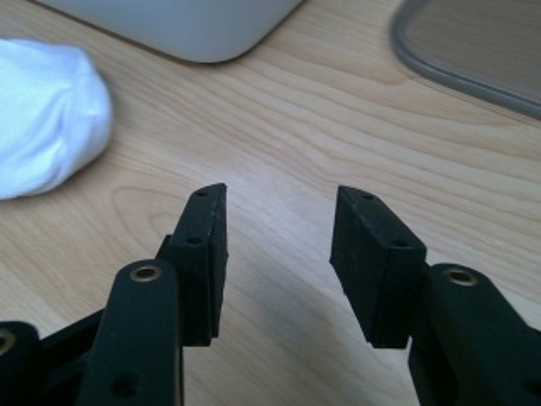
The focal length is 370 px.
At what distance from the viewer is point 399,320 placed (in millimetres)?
77

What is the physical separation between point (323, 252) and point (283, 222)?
0.063 feet

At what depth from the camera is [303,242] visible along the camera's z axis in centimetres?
13.7

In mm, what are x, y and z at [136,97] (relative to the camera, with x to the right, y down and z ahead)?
(-67, -52, 178)

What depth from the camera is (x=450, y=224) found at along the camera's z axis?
141 mm

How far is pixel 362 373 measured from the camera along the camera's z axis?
0.115 m

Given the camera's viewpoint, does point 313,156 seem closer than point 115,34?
Yes

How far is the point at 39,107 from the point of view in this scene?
155mm

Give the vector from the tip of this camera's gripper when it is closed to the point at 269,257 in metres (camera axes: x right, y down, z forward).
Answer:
(-0.003, 0.014, 0.021)

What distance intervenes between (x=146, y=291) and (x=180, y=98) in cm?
13.3

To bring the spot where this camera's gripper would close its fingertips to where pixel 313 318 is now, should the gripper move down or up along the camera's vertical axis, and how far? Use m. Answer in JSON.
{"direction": "down", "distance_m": 0.032}

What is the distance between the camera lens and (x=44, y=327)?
0.121 meters

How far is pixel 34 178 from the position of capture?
14.3 centimetres

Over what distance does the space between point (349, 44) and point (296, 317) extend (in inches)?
5.69

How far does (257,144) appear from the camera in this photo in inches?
6.34

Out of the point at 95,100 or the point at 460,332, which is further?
the point at 95,100

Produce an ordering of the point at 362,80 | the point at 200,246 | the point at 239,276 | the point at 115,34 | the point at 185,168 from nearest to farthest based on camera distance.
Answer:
the point at 200,246 < the point at 239,276 < the point at 185,168 < the point at 362,80 < the point at 115,34

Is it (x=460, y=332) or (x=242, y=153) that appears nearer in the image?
(x=460, y=332)

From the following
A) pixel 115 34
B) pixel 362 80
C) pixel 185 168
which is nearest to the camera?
pixel 185 168

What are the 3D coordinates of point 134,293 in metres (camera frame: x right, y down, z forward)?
(-0.024, 0.016, 0.062)

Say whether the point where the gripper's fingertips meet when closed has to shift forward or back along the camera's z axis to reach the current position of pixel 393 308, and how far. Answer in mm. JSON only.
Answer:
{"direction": "back", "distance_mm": 37}

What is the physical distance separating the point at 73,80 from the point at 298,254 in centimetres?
12.6

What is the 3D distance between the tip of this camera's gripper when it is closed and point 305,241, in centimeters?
2.8

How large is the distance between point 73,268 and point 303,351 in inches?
3.46

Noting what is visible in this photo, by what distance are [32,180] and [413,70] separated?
179 mm

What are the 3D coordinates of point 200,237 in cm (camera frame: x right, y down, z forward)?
(-1.4, 0.7, 7.4)

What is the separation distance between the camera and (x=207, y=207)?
0.284 feet
